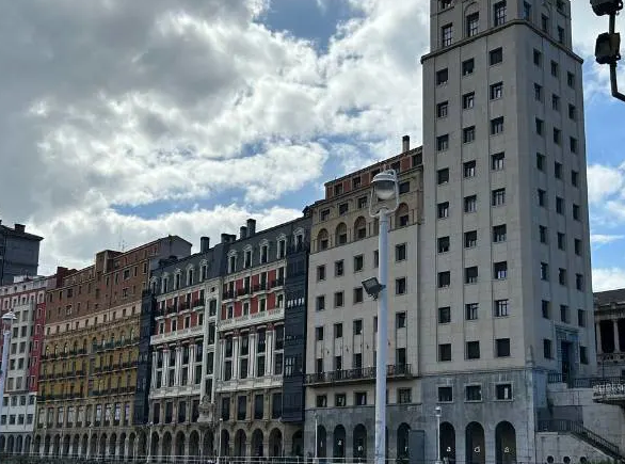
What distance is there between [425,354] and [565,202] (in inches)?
631

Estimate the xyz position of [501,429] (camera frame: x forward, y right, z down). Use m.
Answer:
(54.51, 13.16, 13.72)

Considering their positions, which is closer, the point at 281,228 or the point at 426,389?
the point at 426,389

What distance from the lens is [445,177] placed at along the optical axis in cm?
6300

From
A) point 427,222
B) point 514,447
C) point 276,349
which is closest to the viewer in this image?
point 514,447

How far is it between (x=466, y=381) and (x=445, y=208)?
13665 millimetres

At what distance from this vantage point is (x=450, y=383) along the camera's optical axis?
2293 inches

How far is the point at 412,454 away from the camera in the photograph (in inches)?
2252

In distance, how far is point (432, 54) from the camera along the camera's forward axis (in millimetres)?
66956

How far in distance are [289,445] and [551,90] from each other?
38.5 meters

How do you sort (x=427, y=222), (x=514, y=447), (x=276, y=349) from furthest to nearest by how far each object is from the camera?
(x=276, y=349)
(x=427, y=222)
(x=514, y=447)

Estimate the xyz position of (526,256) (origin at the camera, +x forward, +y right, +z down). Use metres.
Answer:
(55.62, 15.07, 1.73)

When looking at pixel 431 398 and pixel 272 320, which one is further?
pixel 272 320

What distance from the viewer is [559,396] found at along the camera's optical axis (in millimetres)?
53442

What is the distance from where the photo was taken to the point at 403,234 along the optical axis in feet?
212

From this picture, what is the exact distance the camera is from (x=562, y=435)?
49.8 meters

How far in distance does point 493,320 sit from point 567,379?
717cm

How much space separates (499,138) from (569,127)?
7699mm

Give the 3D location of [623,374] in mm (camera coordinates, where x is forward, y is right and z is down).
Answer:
(67349, 26871, 12346)

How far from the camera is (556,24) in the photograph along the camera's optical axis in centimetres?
6617

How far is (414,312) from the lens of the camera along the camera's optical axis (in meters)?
62.0

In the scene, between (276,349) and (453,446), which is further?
(276,349)

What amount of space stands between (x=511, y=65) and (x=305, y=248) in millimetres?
26075
